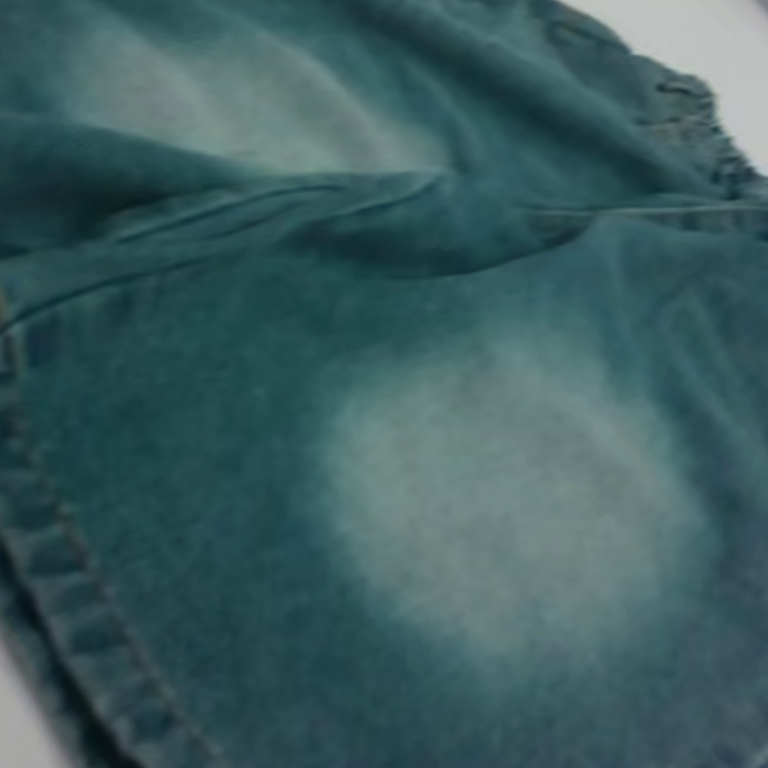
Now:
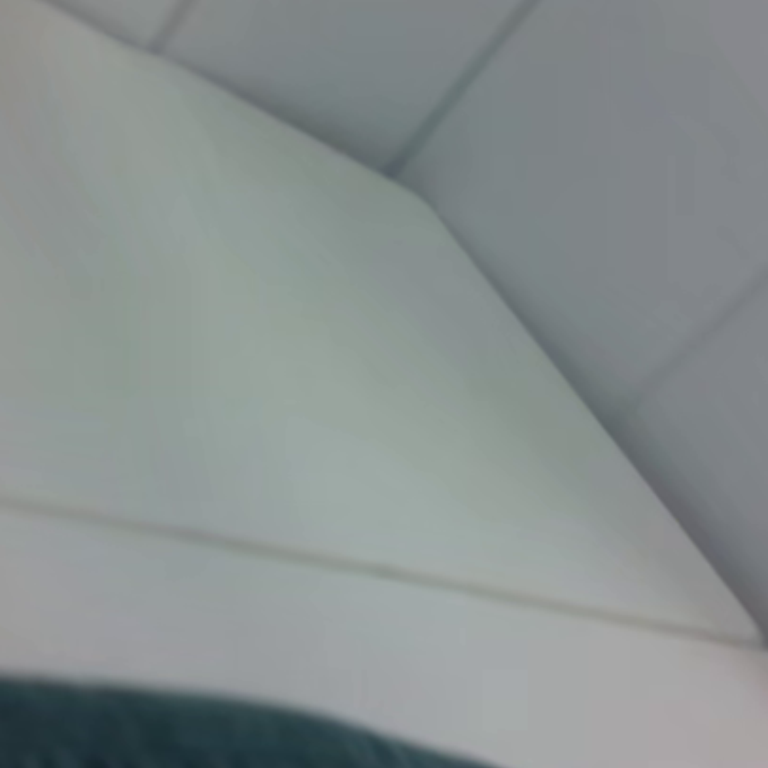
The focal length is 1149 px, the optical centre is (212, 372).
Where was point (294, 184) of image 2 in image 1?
out of view
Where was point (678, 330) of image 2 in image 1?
out of view
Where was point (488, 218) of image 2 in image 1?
out of view
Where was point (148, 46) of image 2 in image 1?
out of view
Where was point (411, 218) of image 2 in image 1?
out of view
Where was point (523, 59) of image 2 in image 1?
out of view
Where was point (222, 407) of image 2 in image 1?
out of view
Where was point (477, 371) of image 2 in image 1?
out of view
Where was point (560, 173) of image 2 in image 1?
out of view
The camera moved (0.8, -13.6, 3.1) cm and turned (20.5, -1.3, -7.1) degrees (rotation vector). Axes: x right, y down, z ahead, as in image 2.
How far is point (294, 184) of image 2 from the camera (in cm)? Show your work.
Same point in image 1: out of view, so can't triangulate
Estimated depth ≈ 103.5 cm
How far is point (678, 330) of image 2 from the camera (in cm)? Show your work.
Same point in image 1: out of view, so can't triangulate
Estimated depth ≈ 105.0 cm
